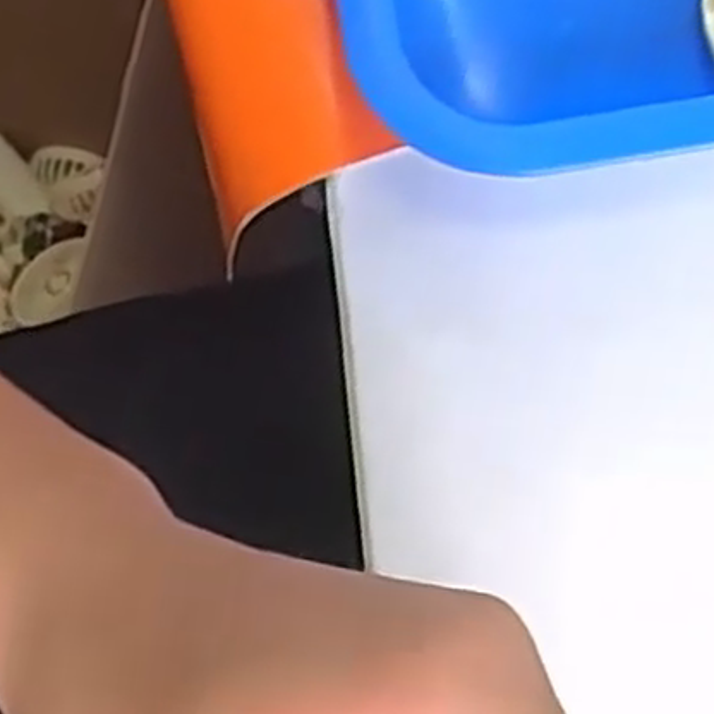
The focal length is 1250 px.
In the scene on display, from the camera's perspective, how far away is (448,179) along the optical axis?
355 millimetres

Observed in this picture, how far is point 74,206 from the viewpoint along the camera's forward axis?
99.7 cm

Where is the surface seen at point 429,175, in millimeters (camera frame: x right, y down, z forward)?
(21, -52, 356)

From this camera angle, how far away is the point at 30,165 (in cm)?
107.0

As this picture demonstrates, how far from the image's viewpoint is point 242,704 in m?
0.198

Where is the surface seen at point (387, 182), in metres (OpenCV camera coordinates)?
(0.009, -0.050, 0.356)

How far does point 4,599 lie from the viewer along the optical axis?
9.19 inches

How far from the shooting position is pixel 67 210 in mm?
1001

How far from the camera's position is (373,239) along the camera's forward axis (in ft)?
1.138

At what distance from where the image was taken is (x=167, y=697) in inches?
8.06

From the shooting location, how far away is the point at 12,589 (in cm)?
23.2
